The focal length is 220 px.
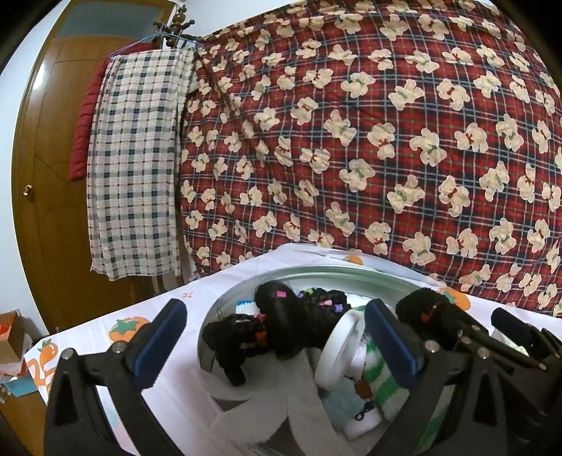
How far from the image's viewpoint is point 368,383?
0.438ft

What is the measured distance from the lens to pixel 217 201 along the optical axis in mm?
709

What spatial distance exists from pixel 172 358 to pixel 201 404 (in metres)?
0.068

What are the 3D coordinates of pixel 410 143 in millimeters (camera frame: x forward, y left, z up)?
(320, -258, 185)

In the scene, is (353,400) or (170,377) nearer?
(353,400)

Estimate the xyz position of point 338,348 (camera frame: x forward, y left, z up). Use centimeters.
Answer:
(11.6, -3.9, -6.6)

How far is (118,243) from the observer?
68.1 centimetres

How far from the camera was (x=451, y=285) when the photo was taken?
34.1cm

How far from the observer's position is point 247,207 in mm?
655

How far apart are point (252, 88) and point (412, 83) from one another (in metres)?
0.426

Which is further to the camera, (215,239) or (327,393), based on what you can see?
(215,239)

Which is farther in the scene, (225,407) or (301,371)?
(301,371)

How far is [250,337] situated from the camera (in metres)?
0.137

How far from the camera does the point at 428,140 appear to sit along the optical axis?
0.965 feet

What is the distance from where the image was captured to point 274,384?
0.381 feet

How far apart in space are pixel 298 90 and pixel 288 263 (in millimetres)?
416

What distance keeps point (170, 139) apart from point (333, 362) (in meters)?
0.835

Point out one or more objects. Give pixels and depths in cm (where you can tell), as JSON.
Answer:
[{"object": "pale cloth", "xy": [281, 396], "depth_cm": 10.7}, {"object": "checked towel", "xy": [135, 165], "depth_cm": 64.2}, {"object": "wooden door", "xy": [46, 196]}, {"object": "white ring", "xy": [339, 354]}, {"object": "round metal basin", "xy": [318, 272], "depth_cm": 29.0}, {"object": "black braided hairpiece", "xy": [292, 323], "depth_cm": 13.1}]
